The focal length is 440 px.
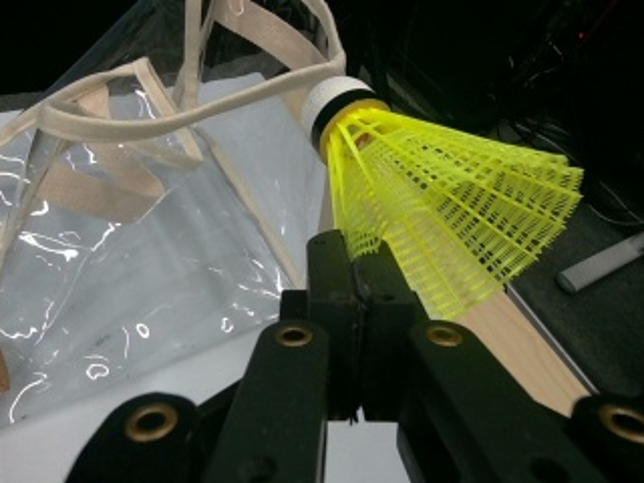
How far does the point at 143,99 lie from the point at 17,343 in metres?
0.20

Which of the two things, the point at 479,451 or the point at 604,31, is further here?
the point at 604,31

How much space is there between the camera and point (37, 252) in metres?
0.33

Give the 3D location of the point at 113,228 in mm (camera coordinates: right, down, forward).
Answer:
(-176, -11, 362)

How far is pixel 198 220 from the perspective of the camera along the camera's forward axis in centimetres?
38.6

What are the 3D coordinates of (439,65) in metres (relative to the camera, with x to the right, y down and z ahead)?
(0.430, -0.645, 1.612)

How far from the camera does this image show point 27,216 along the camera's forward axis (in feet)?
0.82

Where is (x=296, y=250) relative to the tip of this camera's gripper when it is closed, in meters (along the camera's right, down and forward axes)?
(-0.027, 0.002, 0.272)

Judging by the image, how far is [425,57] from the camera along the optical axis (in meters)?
1.65

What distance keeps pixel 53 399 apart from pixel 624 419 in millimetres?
319

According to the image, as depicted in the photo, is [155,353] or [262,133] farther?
[262,133]

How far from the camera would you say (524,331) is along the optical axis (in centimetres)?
41.9

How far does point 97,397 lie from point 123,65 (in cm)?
23.9

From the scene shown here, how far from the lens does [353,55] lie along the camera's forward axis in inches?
57.85

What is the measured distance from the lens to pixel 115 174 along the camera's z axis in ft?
0.89

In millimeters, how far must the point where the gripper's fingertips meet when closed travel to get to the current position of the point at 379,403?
40

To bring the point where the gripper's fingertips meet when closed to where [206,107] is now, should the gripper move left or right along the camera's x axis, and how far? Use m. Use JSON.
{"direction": "left", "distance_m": 0.053}

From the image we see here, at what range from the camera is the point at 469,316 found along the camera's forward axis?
41.3 cm

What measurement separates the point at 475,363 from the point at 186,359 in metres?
0.28

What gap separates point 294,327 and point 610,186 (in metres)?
1.86

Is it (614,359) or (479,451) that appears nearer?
(479,451)

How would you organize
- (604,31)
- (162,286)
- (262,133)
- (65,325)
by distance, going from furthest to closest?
(604,31)
(262,133)
(162,286)
(65,325)

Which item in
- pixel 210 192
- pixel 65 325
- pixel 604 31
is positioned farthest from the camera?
pixel 604 31

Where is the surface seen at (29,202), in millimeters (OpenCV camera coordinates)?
(-170, -23, 247)

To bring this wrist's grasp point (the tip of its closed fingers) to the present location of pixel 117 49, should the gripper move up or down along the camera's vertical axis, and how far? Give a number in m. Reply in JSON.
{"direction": "up", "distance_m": 0.152}

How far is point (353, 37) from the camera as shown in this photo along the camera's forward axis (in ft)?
4.64

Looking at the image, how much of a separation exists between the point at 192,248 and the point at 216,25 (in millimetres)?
199
